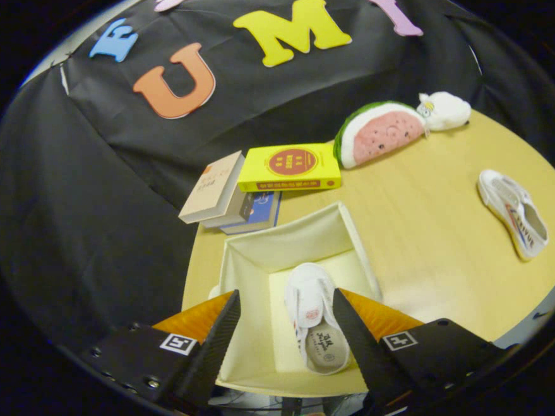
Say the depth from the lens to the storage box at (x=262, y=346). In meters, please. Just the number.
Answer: 0.255
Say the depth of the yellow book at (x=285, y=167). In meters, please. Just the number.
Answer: 0.522
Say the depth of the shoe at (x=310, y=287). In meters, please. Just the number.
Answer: 0.321
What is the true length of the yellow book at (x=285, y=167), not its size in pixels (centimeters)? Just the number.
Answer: 25.7
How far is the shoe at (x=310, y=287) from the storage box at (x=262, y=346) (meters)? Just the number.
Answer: 0.151
